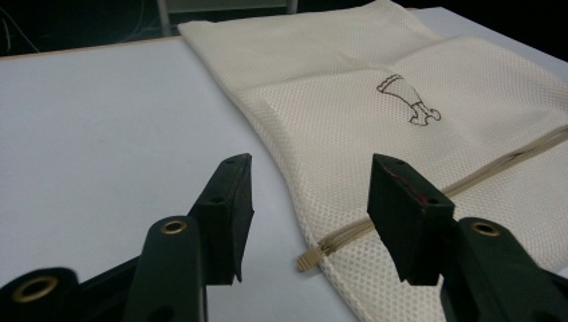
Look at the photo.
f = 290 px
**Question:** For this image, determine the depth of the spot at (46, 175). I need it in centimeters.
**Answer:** 22.3 cm

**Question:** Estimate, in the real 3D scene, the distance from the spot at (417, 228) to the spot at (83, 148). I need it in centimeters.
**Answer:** 26.7 cm

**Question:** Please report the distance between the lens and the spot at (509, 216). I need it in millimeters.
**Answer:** 230 mm

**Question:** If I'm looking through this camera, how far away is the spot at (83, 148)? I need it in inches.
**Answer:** 9.6 in

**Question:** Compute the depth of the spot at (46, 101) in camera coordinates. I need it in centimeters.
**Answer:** 27.9 cm

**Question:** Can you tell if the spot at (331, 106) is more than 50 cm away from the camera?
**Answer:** no

